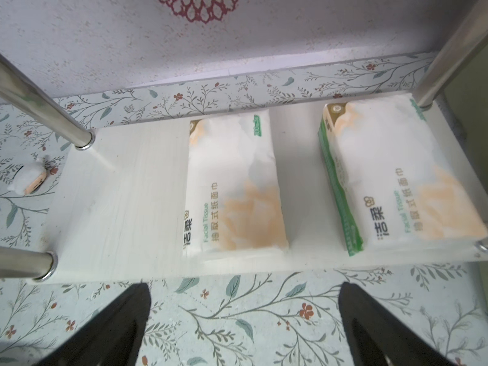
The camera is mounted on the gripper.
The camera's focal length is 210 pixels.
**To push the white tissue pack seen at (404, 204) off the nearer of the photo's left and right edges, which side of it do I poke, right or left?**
left

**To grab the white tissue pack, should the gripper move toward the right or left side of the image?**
right

